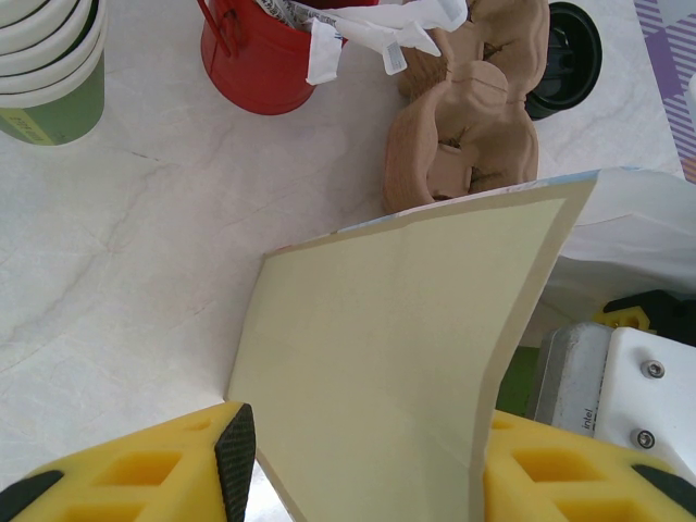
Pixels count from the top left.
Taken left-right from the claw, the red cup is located 5 cm to the left.
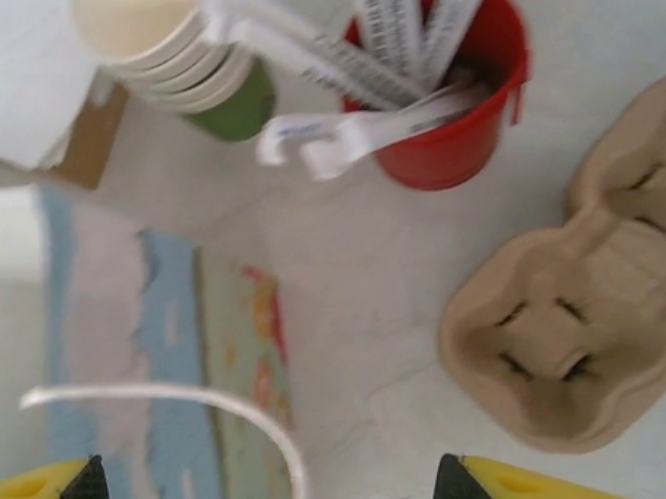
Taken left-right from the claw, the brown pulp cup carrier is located 17 cm to the right.
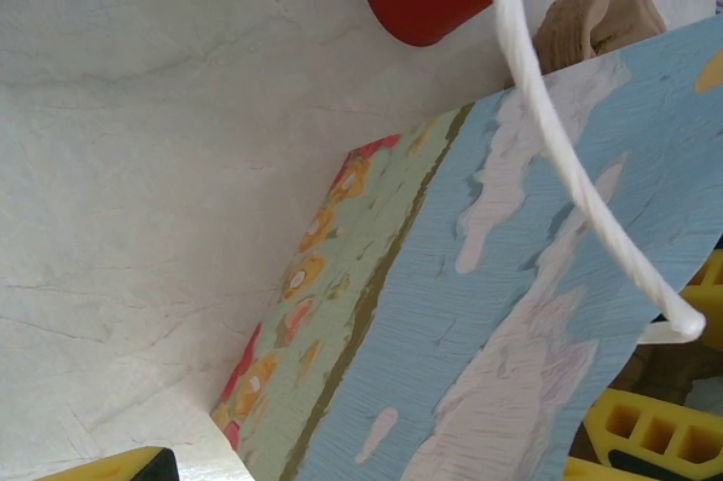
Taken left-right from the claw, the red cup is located 6 cm to the right.
